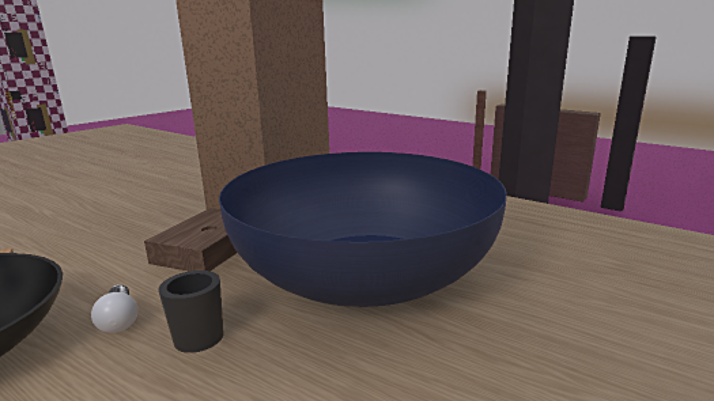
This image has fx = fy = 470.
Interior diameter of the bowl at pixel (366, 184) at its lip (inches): 9 inches
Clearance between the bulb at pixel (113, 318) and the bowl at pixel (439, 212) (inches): 3 inches
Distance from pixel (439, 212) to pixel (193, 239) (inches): 10 inches
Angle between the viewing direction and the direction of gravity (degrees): 70 deg
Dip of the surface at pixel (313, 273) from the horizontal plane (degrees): 75 deg
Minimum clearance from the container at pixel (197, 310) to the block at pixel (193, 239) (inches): 3 inches
